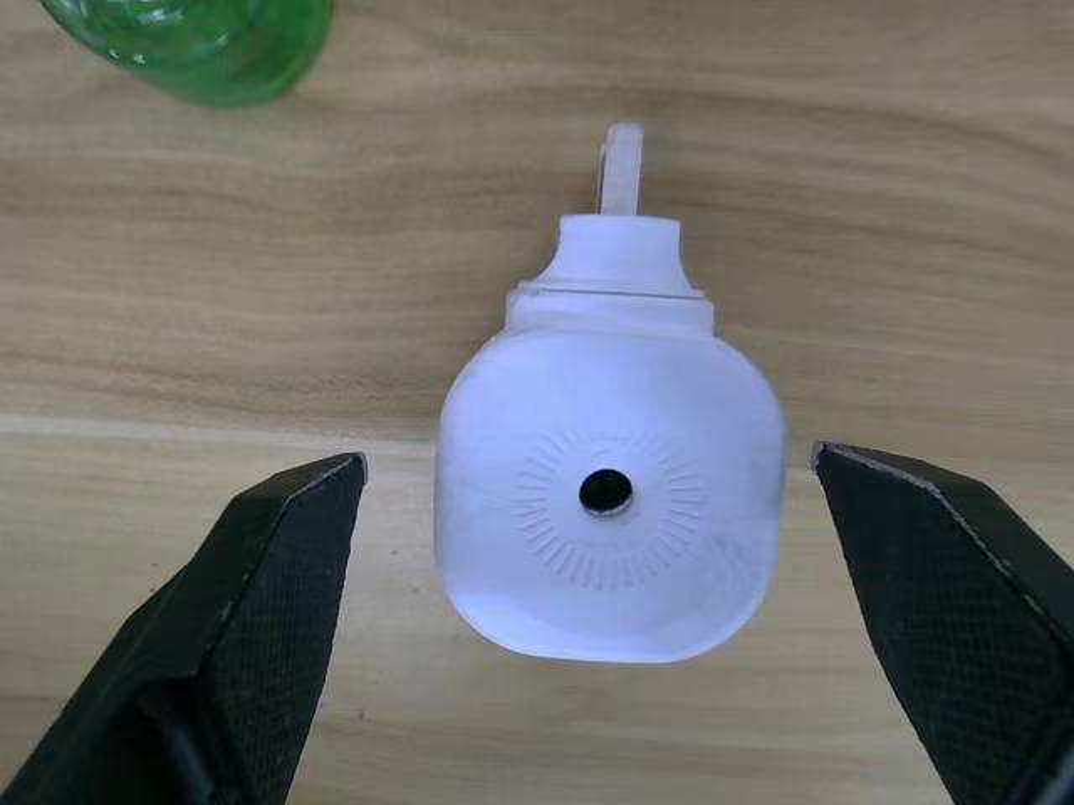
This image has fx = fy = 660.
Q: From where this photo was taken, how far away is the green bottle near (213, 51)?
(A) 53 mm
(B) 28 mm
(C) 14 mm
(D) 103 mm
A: (D)
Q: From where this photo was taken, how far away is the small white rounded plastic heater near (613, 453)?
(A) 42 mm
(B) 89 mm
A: (B)
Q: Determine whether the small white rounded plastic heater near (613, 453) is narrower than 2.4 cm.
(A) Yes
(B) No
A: (B)
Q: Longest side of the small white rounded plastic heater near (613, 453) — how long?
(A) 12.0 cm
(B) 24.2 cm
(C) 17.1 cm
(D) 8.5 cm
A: (D)
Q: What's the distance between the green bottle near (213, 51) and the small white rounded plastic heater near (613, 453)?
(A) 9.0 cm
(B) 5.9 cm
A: (A)
